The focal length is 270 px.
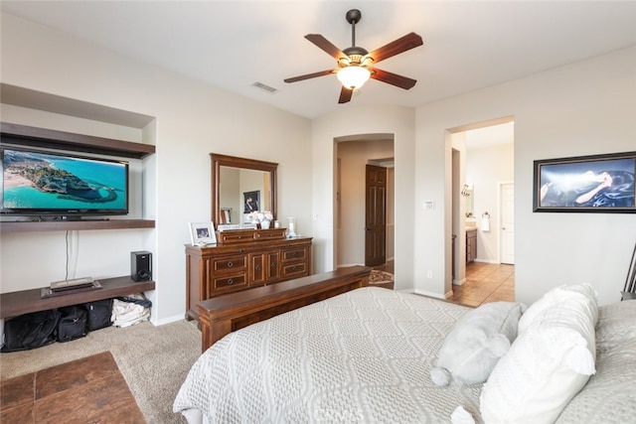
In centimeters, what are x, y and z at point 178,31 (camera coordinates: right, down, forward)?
(-130, -169, 253)

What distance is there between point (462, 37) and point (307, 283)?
106 inches

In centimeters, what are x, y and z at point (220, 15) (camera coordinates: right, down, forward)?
(-84, -169, 232)

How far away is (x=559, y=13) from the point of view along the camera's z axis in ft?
7.44

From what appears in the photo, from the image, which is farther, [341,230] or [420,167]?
[341,230]

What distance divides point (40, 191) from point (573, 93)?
5.72m

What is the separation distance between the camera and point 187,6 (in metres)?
2.21

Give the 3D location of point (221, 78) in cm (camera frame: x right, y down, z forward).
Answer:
(-123, -168, 343)

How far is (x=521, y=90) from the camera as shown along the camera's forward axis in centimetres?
338

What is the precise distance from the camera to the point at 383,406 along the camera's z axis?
2.96 feet

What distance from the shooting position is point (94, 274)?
3213 millimetres

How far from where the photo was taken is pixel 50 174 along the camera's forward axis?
8.82 ft

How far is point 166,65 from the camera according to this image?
123 inches

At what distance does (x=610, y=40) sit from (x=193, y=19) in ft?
12.9

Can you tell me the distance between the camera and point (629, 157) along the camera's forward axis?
8.98ft

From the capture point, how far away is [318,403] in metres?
0.95

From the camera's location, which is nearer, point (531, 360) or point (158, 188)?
point (531, 360)

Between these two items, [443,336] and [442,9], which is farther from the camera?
[442,9]

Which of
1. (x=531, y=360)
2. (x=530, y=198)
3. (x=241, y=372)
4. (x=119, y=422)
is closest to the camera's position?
(x=531, y=360)

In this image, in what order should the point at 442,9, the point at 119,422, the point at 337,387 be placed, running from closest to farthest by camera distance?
the point at 337,387 < the point at 119,422 < the point at 442,9

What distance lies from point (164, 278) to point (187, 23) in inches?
106

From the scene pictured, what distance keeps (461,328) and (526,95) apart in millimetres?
3518

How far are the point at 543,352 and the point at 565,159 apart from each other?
11.0 ft
